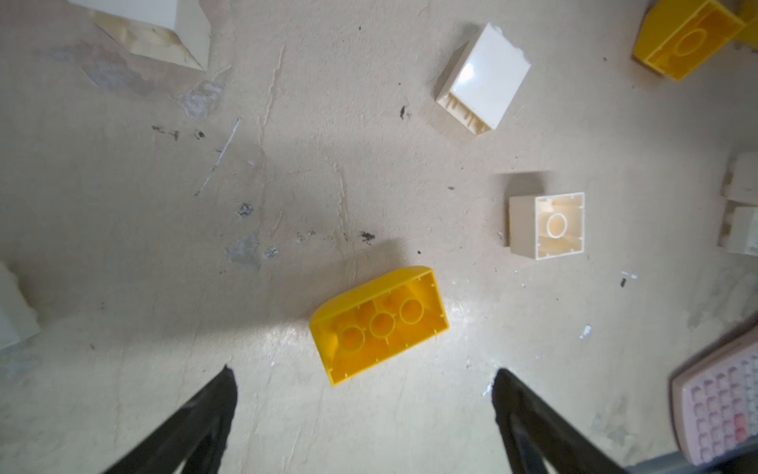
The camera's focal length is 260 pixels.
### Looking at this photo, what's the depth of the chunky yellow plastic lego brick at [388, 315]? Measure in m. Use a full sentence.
Seen from the camera, the chunky yellow plastic lego brick at [388, 315] lies at a depth of 0.130 m.

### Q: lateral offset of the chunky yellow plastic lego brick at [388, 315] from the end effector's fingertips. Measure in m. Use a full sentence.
The lateral shift required before the jaws line up with the chunky yellow plastic lego brick at [388, 315] is 0.013 m right.

